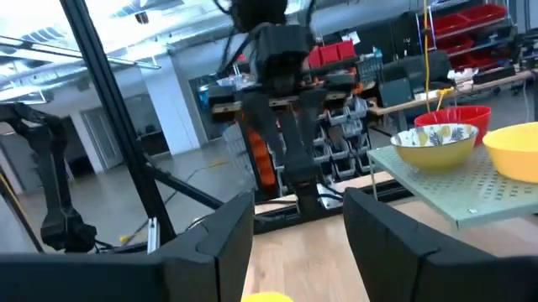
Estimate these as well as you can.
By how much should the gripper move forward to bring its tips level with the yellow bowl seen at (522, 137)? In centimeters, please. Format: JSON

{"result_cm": 24}

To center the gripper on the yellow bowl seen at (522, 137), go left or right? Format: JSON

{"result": "right"}

